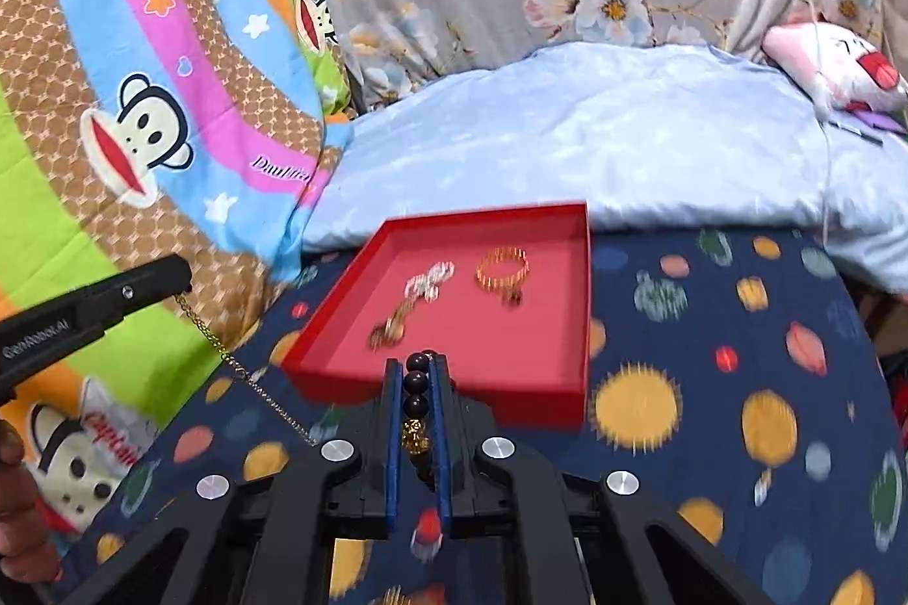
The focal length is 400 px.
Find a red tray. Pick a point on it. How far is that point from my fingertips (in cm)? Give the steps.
Where the fingertips would meet: pixel (418, 384), depth ≈ 12.9 cm
Red tray: pixel (518, 359), depth ≈ 31.3 cm
Forward = object depth − fingertip depth = 31.3 − 12.9 = 18.4 cm
Right of the fingertips ≈ 8.3 cm
Down from the fingertips ≈ 3.3 cm
Distance = √(forward² + right² + down²) = √(18.4² + 8.3² + 3.3²) = 20.5 cm
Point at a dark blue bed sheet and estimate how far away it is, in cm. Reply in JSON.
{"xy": [743, 399], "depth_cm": 20.5}
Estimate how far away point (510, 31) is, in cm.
97.0
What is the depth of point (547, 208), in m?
0.406
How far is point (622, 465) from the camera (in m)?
0.210
